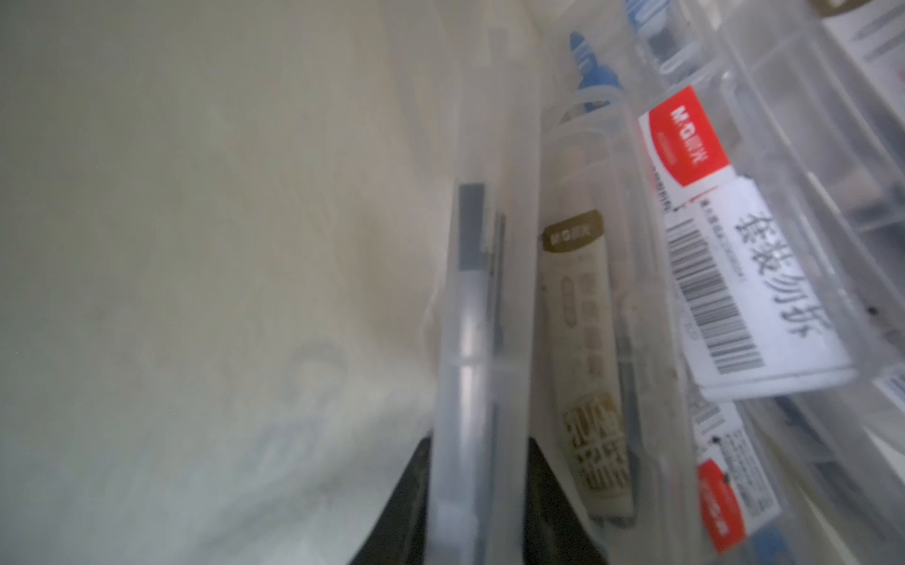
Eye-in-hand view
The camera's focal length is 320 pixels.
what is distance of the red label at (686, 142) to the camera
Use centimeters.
Roughly 8.1 centimeters.
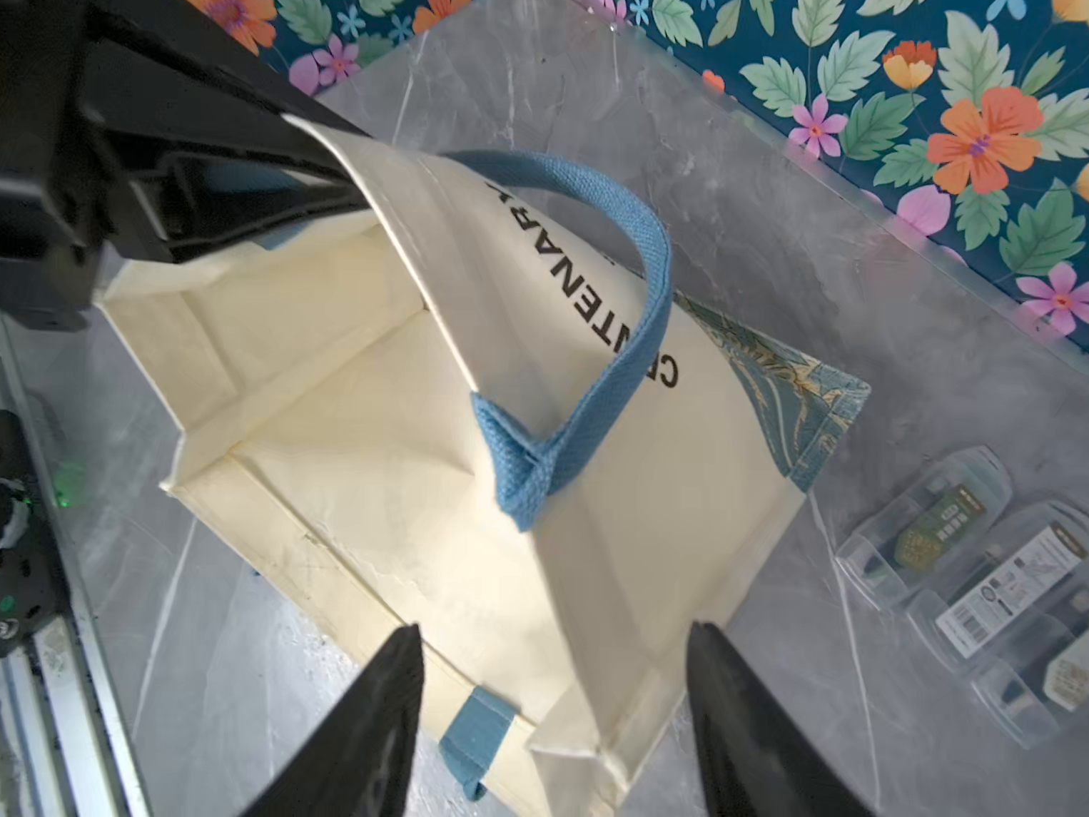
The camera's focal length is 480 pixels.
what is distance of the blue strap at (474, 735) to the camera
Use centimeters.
Roughly 26.1 centimeters.
